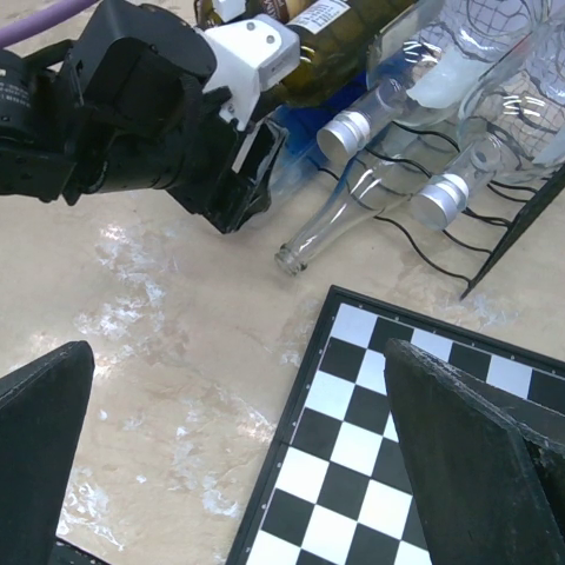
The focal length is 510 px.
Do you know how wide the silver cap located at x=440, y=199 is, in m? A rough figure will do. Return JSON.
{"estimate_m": 0.04}
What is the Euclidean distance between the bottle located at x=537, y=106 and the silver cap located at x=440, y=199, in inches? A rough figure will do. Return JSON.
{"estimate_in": 4}
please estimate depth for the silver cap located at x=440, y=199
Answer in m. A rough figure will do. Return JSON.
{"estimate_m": 0.36}
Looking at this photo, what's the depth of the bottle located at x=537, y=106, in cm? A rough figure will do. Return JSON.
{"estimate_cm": 37}
